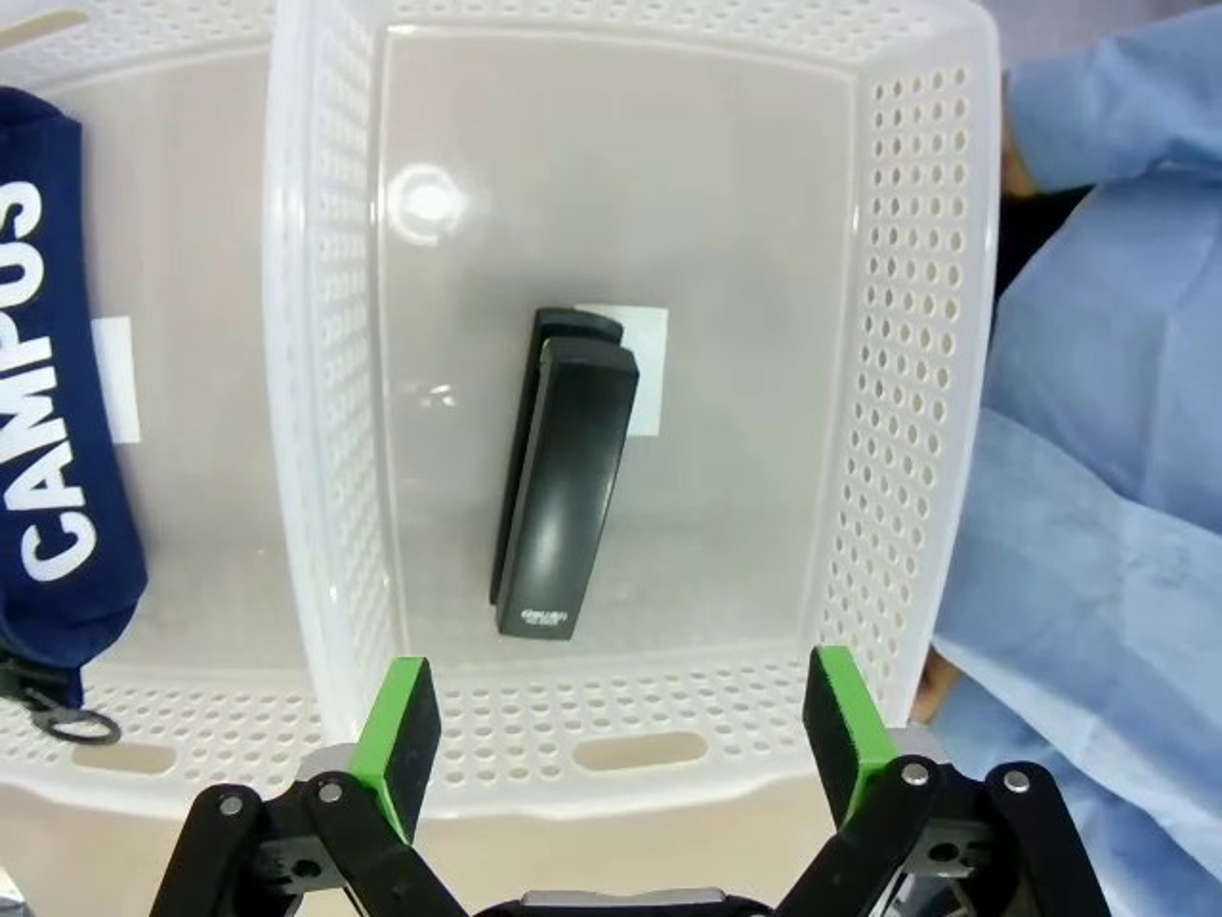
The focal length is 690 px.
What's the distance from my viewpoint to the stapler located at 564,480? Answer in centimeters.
21.8
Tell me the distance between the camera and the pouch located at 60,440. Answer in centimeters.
20.2
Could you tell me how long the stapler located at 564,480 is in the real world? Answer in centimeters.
11.9
